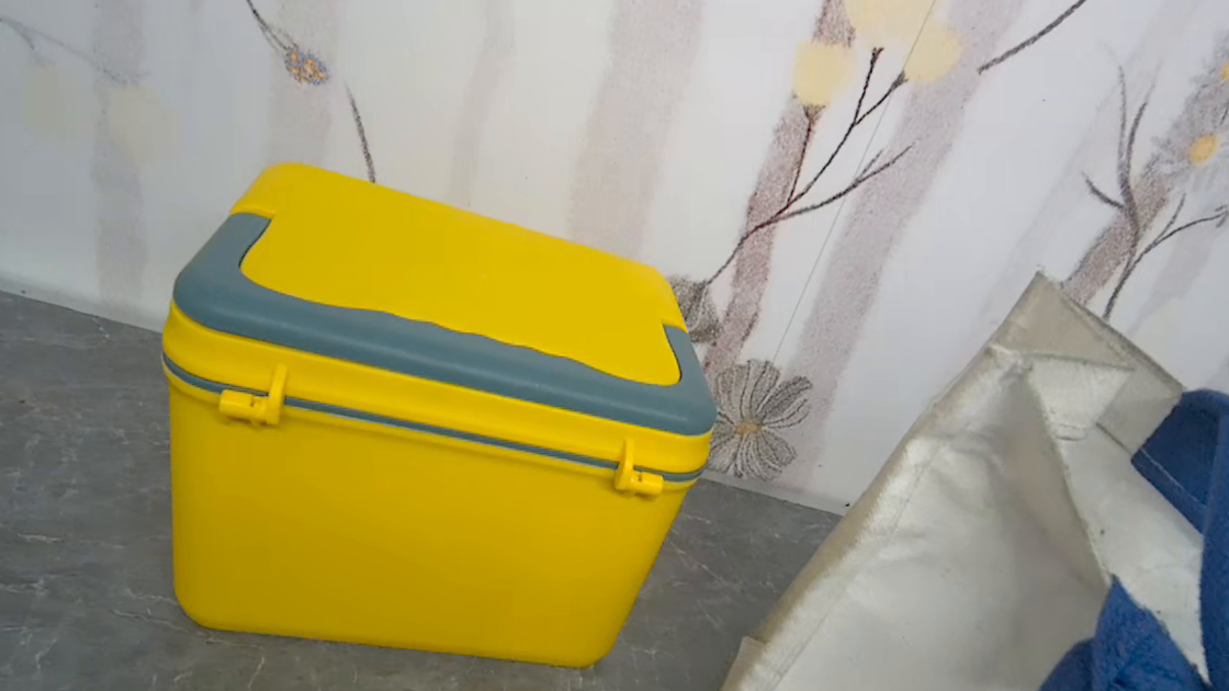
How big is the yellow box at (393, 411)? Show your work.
True span: about 20.4 cm
Edge pixels: (170, 388), (708, 444)
Span in pixels = sqrt((708 - 170)^2 + (444 - 388)^2) = 541 px
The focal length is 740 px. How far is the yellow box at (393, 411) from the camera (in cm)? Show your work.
Depth = focal length * true span / span in pixels = 740 * 20.4 / 541 = 27.9 cm
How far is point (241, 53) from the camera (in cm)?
43.1
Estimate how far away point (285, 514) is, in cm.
29.0
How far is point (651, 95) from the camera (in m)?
0.469
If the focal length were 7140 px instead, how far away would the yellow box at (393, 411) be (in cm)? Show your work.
Depth = focal length * true span / span in pixels = 7140 * 20.4 / 541 = 269.2 cm
